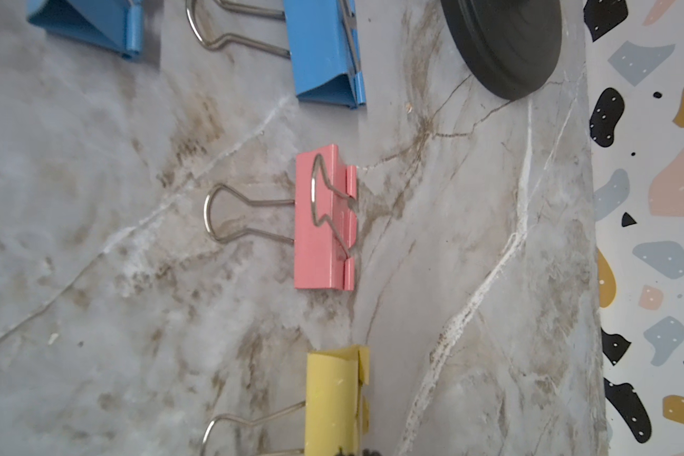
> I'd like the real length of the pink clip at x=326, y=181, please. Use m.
0.050
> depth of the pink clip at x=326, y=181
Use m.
0.133
